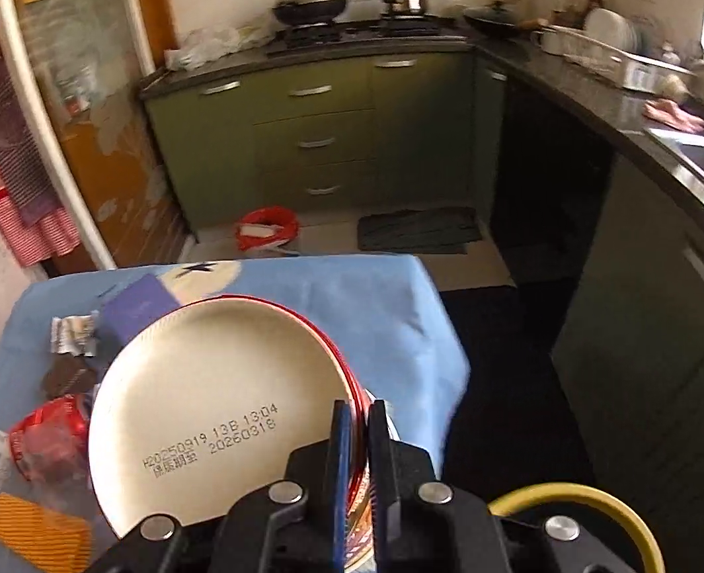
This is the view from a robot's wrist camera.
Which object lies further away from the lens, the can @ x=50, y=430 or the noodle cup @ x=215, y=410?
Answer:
The can
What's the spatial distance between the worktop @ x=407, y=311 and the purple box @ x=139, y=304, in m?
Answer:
0.293 meters
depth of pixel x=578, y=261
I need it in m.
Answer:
0.882 meters
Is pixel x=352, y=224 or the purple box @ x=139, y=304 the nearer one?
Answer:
The purple box @ x=139, y=304
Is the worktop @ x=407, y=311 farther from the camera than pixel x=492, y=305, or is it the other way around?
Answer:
Pixel x=492, y=305
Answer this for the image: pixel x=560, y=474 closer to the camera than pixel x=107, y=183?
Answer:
Yes
